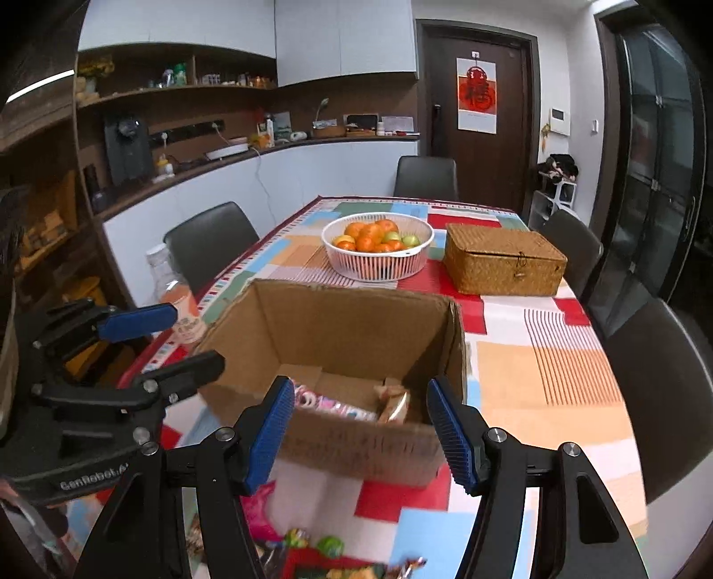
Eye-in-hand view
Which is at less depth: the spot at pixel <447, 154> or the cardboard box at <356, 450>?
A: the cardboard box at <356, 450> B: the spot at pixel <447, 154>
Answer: A: the cardboard box at <356, 450>
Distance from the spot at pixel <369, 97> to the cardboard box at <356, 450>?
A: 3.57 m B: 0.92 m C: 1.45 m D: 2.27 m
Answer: D: 2.27 m
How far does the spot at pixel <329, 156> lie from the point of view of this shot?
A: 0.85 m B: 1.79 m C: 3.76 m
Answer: B: 1.79 m
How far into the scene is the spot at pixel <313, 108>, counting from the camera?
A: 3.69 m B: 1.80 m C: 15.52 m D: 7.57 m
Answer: B: 1.80 m
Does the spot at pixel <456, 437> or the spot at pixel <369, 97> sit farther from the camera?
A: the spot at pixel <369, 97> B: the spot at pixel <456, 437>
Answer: A: the spot at pixel <369, 97>
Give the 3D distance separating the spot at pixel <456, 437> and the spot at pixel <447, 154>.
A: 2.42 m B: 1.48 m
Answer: A: 2.42 m
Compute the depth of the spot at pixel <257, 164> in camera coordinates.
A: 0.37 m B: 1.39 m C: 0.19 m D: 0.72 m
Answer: B: 1.39 m
